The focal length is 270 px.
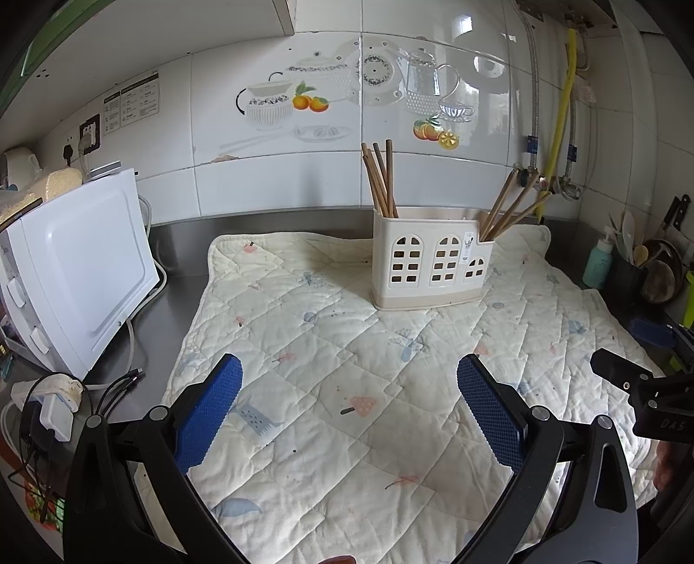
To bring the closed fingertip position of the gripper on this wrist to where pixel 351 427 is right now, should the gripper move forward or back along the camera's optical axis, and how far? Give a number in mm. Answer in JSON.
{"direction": "forward", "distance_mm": 100}

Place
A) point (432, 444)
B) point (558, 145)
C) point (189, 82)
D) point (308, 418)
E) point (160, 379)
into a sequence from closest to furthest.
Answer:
1. point (432, 444)
2. point (308, 418)
3. point (160, 379)
4. point (189, 82)
5. point (558, 145)

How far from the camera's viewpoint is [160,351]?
315 mm

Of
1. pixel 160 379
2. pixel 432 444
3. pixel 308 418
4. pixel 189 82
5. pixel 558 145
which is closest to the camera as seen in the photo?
pixel 432 444

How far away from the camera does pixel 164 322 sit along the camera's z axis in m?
0.376

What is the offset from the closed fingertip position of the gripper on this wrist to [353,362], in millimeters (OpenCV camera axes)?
(4, 63, 178)

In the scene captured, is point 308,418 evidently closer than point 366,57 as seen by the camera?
Yes

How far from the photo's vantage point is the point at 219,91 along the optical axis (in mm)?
364

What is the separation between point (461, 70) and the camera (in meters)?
0.381

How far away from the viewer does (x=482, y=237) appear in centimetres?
36.3

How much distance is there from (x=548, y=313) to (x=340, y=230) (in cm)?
42.5

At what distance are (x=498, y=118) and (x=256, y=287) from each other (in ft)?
1.998

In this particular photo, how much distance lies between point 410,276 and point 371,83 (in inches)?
14.20

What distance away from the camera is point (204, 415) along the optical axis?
71 mm

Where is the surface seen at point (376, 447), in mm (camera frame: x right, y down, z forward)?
(25, 155, 212)

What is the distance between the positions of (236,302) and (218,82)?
0.417m

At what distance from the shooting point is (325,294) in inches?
17.19

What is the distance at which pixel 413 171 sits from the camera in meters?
0.487

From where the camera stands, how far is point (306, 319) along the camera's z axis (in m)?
0.380

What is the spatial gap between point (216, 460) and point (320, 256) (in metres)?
0.398

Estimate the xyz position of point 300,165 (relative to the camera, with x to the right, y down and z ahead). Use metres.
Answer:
(-0.092, -0.215, 0.463)

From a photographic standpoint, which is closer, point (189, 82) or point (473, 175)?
point (189, 82)

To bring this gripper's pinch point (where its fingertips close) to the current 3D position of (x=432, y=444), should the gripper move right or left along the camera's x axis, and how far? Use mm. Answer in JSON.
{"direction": "right", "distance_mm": 79}

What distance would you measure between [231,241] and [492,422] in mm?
508

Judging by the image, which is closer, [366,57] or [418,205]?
[366,57]

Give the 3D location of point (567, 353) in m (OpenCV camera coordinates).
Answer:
(0.324, 0.108, 0.290)

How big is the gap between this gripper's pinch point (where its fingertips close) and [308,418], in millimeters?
155
